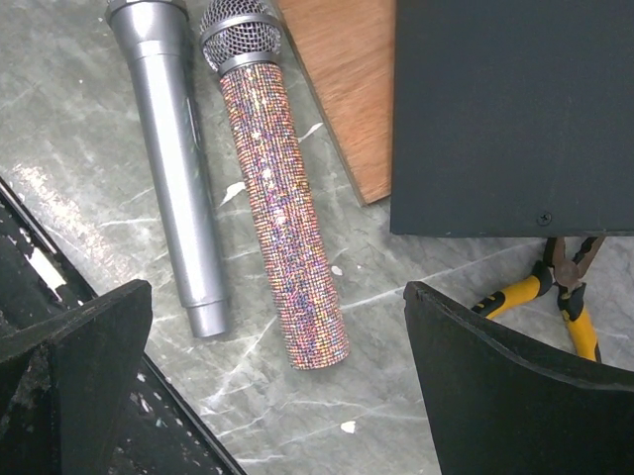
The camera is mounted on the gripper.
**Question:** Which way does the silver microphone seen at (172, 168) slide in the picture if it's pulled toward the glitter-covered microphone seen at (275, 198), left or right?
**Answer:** right

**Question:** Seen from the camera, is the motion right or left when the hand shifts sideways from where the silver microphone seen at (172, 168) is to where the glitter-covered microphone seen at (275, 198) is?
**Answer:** right

